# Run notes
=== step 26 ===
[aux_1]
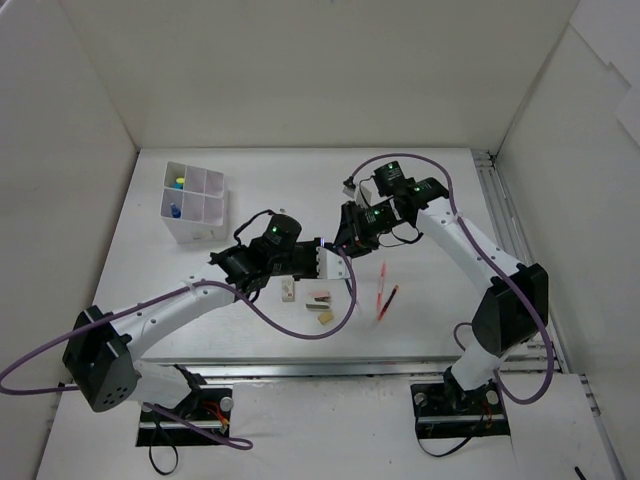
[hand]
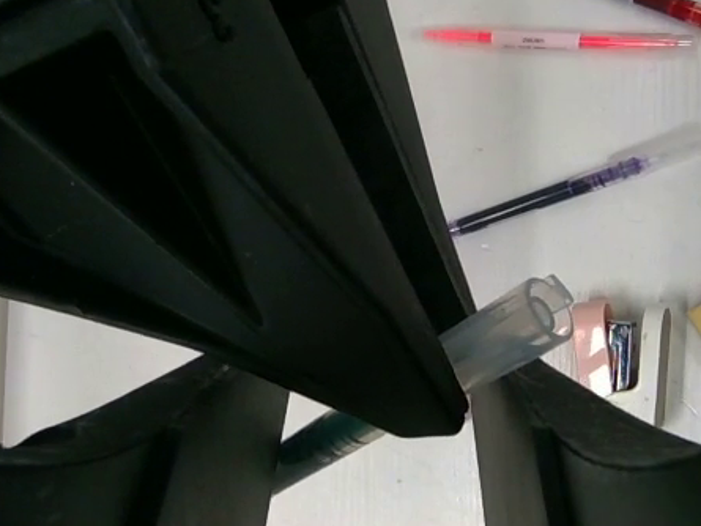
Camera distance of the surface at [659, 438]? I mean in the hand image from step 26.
approximately 73 mm
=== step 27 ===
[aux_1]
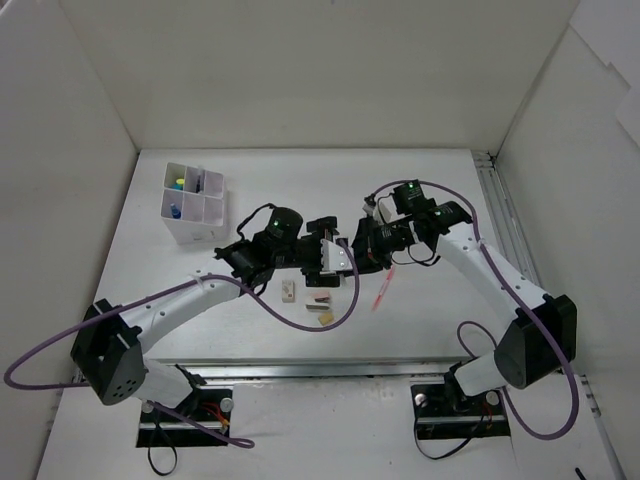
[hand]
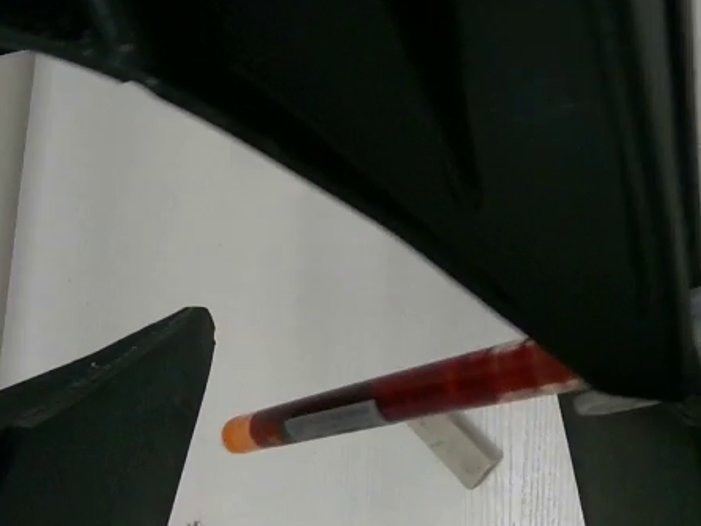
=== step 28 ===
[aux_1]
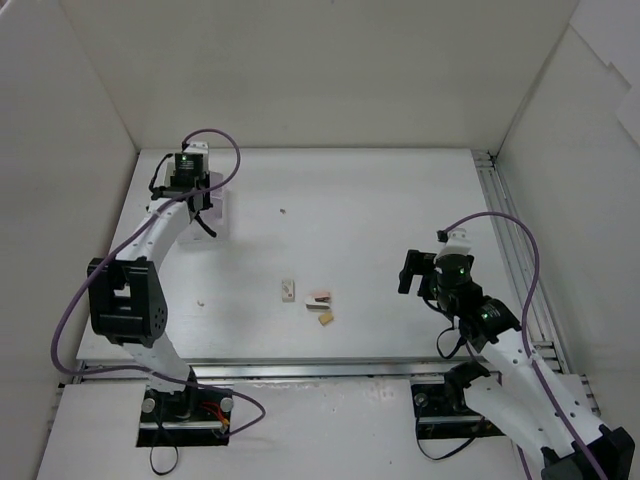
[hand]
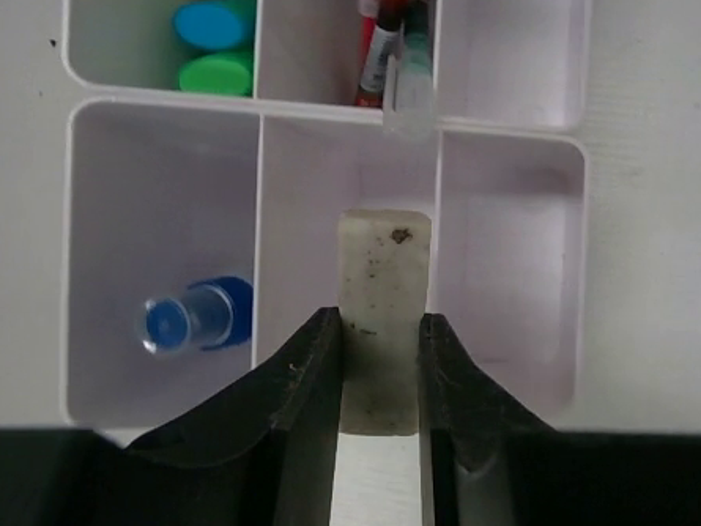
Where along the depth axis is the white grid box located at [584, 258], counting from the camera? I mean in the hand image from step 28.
approximately 260 mm
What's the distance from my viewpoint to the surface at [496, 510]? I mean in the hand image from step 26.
approximately 106 mm
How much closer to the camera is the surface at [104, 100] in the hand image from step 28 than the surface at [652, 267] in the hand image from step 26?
98 mm
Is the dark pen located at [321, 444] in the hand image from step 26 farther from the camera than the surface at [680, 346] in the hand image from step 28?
nope
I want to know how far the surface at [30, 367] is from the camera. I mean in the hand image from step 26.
approximately 571 mm
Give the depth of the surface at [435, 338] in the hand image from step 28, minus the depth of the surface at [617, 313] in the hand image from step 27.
49 mm
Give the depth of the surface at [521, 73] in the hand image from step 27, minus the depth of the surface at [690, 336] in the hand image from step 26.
-208 mm
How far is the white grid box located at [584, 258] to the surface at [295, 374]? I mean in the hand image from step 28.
approximately 192 mm
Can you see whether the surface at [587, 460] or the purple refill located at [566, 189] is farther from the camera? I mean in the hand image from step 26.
the purple refill located at [566, 189]
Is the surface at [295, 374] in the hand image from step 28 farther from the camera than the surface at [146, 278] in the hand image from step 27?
nope
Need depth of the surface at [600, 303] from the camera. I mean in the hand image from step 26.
approximately 275 mm
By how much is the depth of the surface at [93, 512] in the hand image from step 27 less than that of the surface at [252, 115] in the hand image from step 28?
88 mm
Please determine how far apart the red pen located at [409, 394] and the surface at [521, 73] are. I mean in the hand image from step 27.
approximately 74 mm
